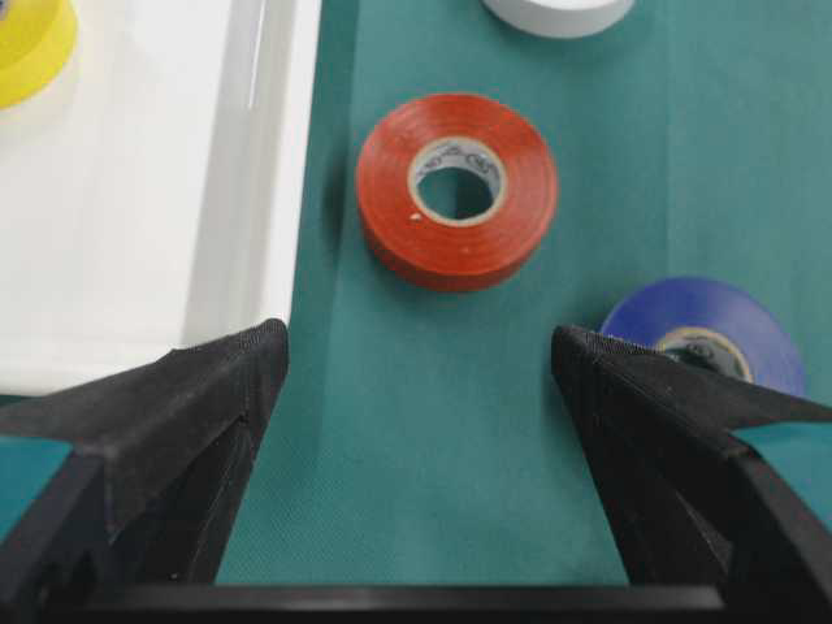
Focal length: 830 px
What depth would a depth sensor at the camera report for the red-orange roll at (463, 130), in cm? Just the number.
31.1
Width across the red-orange roll at (463, 130), please. [cm] Just the number.
7.3
i need the depth for the yellow roll at (39, 29)
[cm] Just the number.
31.1
